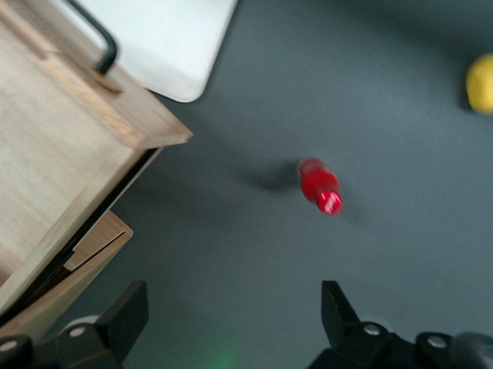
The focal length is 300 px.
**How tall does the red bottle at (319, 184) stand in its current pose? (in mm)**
Roughly 187 mm.

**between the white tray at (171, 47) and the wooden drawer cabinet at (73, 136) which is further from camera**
The white tray.

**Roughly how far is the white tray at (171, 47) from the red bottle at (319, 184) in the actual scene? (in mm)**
Roughly 334 mm.

